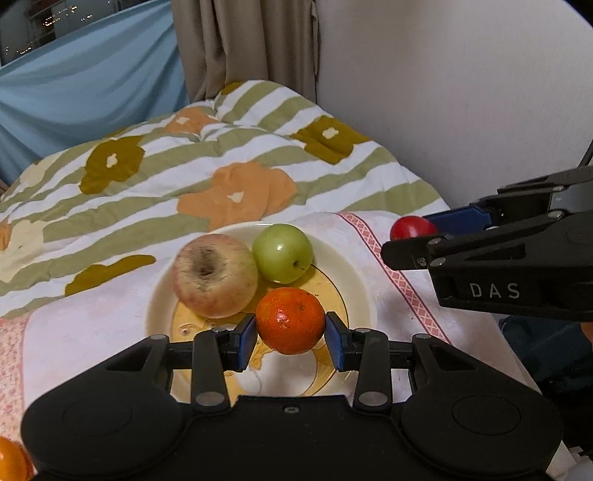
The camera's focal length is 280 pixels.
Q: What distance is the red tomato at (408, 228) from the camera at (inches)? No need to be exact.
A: The depth is 6 inches.
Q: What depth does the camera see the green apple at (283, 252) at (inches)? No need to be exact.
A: Close to 9 inches.
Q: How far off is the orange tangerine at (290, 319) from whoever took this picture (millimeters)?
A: Roughly 133 millimeters.
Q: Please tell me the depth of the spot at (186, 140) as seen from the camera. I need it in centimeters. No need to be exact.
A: That's 73 centimeters.
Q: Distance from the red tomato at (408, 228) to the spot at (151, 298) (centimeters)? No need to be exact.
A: Best guess: 22 centimeters.
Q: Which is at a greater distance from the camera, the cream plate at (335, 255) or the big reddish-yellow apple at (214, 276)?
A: The cream plate, I'd say.
